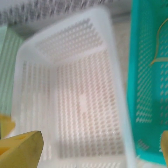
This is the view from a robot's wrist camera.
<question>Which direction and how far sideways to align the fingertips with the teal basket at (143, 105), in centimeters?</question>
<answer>right by 7.4cm</answer>
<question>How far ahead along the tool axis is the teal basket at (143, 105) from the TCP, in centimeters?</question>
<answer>13.4cm</answer>
